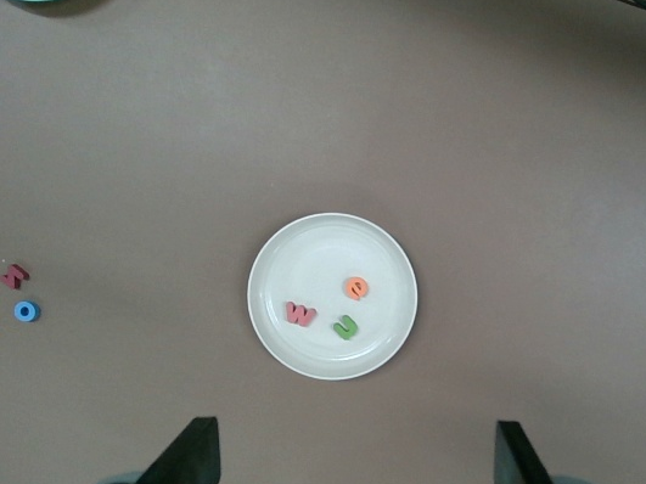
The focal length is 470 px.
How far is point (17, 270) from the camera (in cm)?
56.5
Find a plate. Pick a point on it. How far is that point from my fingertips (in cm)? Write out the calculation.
Where the fingertips would meet: pixel (361, 431), depth ≈ 16.4 cm
Plate: pixel (320, 252), depth ≈ 56.6 cm
Forward = object depth - fingertip depth = 56.6 - 16.4 = 40.2 cm
Right of the fingertips ≈ -7.5 cm
Down from the fingertips ≈ -6.9 cm
Straight-line distance = √(forward² + right² + down²) = √(40.2² + (-7.5)² + (-6.9)²) = 41.5 cm
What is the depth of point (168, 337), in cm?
58.1
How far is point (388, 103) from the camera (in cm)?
55.6
